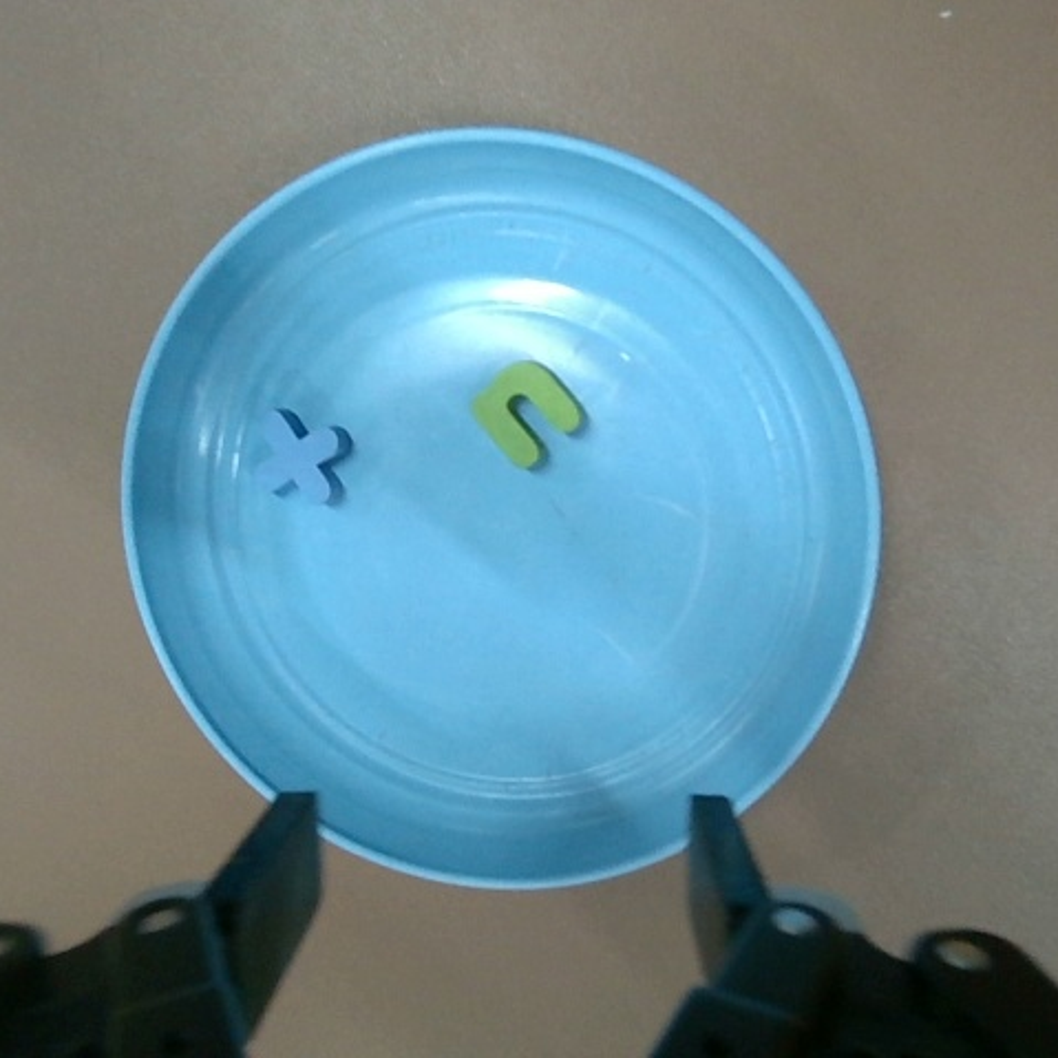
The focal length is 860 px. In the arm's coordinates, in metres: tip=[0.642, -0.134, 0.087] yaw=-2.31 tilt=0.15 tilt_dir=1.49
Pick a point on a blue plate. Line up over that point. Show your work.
Blue plate: pixel (506, 659)
Going straight down, the gripper lands at: (554, 697)
Error right in the image ≈ -0.013 m
Error up in the image ≈ 0.011 m
Image right, in the arm's axes = (cos(yaw), sin(yaw)) = (cos(-2.31), sin(-2.31)) = (-0.674, -0.739)
Image up, in the arm's axes = (-sin(yaw), cos(yaw)) = (0.739, -0.674)
Move = error right × image right + error up × image up = -0.013 × (-0.674, -0.739) + 0.011 × (0.739, -0.674) = (0.017, 0.002) m
New position = tip + move = (0.642, -0.134) + (0.017, 0.002) = (0.659, -0.132) m
Distance to move = √(0.017² + 0.002²) = 0.017 m
Lined up to begin with (within 0.02 m)? 0.017 < 0.02, so yes
